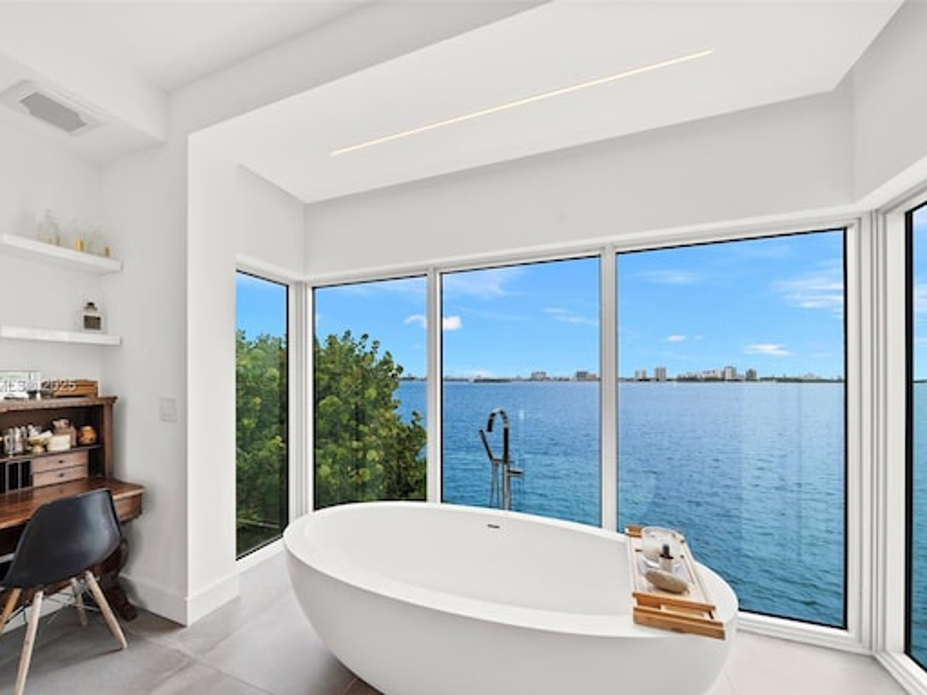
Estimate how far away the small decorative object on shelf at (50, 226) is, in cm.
231.8
